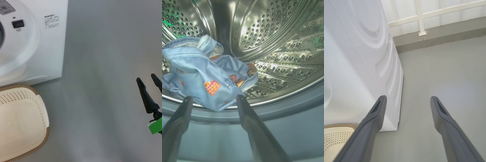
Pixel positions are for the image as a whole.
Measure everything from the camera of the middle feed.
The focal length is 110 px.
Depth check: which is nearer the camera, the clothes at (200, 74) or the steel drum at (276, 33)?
the clothes
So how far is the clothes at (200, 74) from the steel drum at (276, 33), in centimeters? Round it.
35 cm
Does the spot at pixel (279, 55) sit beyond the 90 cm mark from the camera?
no
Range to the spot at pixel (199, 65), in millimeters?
116 mm
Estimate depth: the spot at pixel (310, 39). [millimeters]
322 mm
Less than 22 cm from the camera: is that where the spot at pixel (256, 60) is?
no
